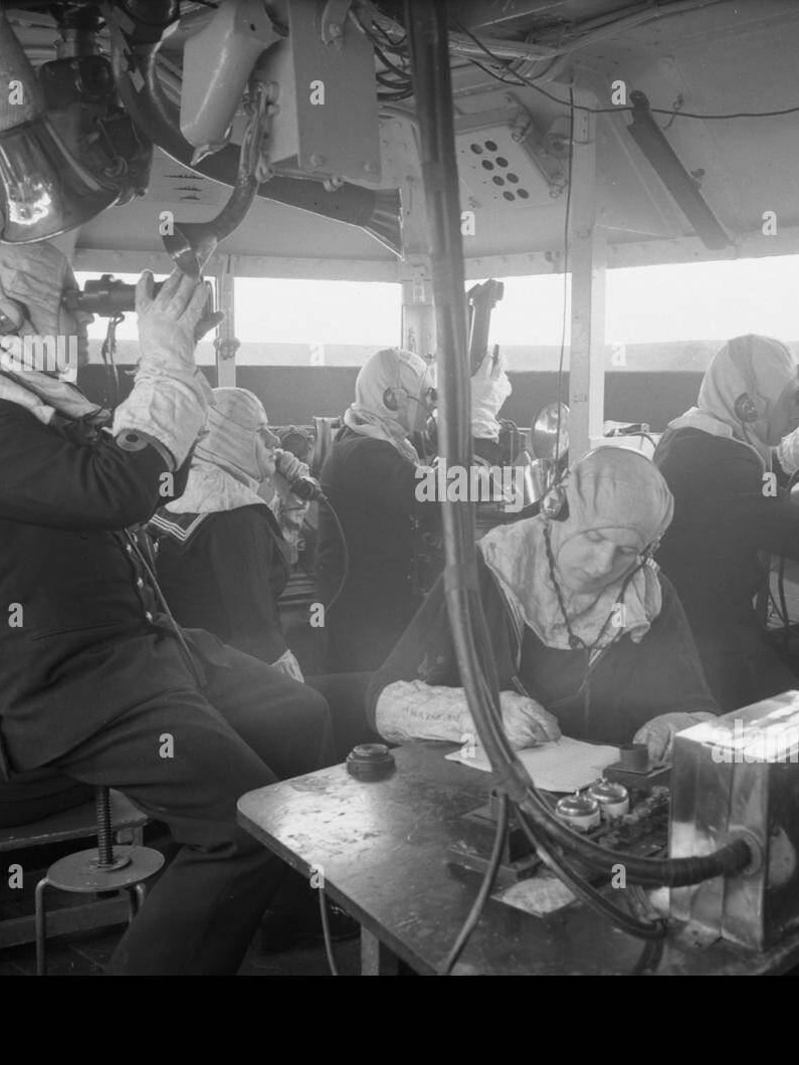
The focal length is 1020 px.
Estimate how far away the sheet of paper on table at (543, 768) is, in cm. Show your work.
Opposite edges: (445, 759), (619, 750)
Actual span ≈ 26.9 cm
Apparent span = √((619 − 445)² + (759 − 750)²) = 174 px
Distance from the camera = focal length × actual span ÷ apparent span = 1020 × 26.9 ÷ 174 = 157.7 cm
